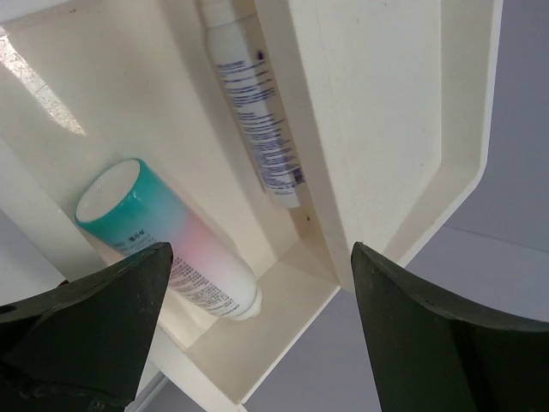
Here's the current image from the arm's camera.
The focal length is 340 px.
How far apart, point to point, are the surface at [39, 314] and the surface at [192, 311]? 197 millimeters.
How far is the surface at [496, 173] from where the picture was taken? 443 millimeters.
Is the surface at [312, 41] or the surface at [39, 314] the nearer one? The surface at [39, 314].
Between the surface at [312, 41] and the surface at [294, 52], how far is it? 10 millimeters.
